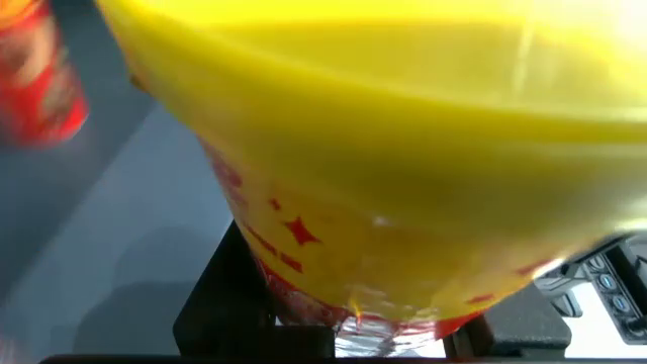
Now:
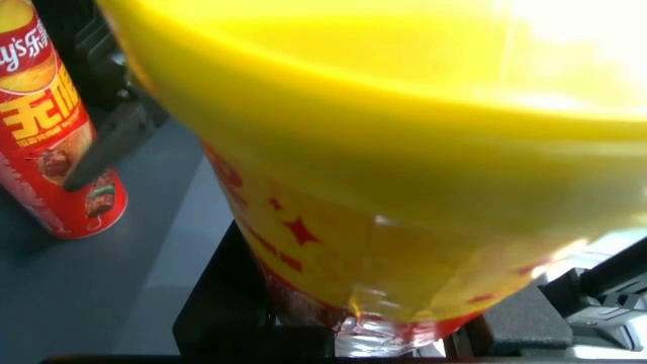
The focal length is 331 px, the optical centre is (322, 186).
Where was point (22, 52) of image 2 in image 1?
out of view
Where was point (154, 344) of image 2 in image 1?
[84, 235]
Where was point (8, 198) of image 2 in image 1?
out of view
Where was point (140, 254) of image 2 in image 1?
[87, 162]
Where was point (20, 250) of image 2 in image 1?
out of view
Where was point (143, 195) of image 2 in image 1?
[101, 115]
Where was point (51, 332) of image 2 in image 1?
out of view
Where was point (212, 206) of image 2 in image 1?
[167, 133]
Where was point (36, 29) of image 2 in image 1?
out of view
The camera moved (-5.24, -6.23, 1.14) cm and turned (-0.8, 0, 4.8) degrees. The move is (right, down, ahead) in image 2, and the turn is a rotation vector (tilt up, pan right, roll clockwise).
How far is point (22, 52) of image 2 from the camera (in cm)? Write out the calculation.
In image 1: out of view, so can't triangulate
Depth by eye ≈ 18.4 cm
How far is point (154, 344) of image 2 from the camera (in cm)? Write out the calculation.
In image 1: (84, 235)
Lens distortion: small
Corrected for the turn = (84, 235) rotated by (0.8, 0, -4.8) degrees = (89, 250)
Parallax in y = 250 - 344 = -94 px
Pixels from centre = 250 - 186 = 64 px
Depth = (focal length * move down - pixels from centre * move ahead) / parallax = (331 * (-6.23) - 64 * 1.14) / (-94) = (-2062.13 - 72.96) / (-94) = -2135.09 / (-94) = 22.7 cm
